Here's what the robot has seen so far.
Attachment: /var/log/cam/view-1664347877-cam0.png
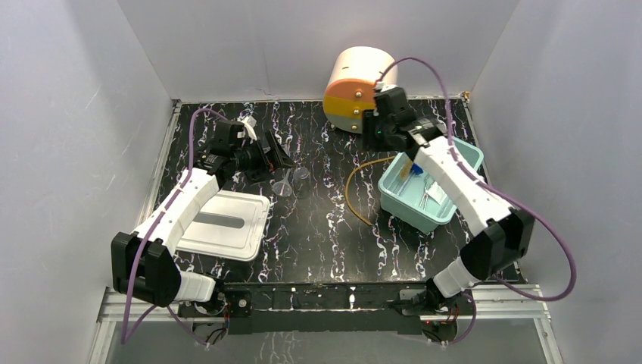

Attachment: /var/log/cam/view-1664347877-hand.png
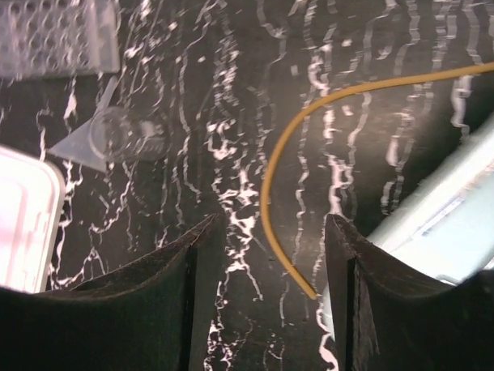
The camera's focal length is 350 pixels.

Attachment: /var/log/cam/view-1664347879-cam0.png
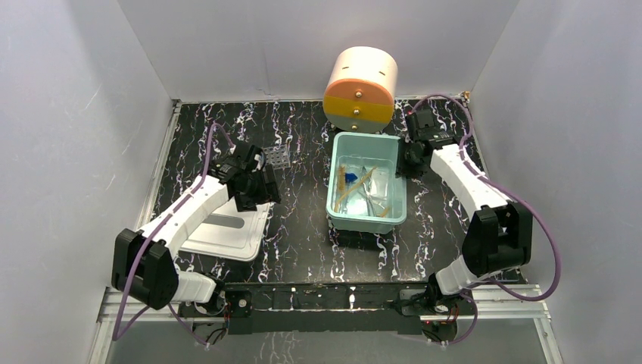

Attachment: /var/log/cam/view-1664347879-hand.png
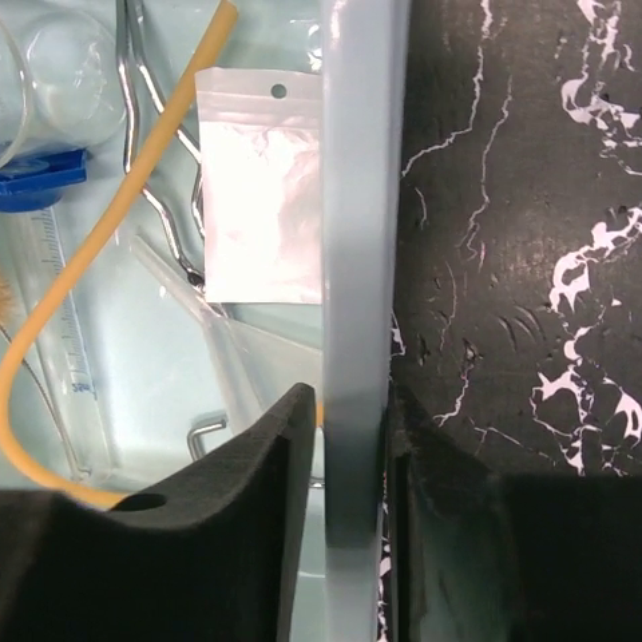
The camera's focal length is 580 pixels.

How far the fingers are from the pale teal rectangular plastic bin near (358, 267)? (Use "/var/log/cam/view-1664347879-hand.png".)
Approx. 55 millimetres.

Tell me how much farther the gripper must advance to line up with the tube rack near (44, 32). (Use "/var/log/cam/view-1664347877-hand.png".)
Approx. 277 millimetres.

